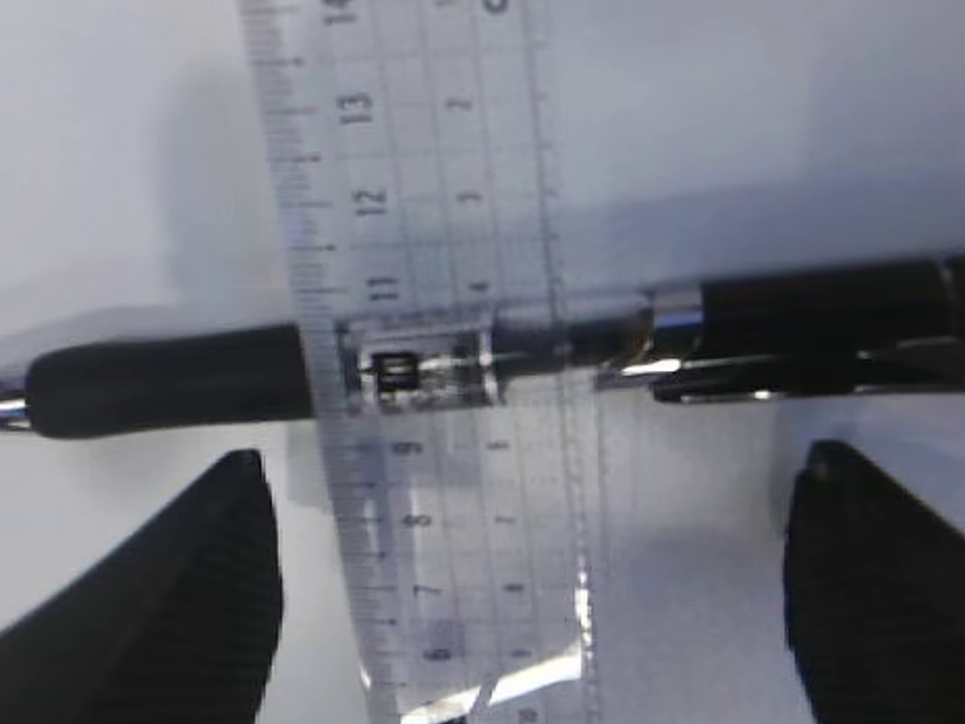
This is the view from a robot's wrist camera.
claw tip to the black pen at x=553, y=347 distance:
17 mm
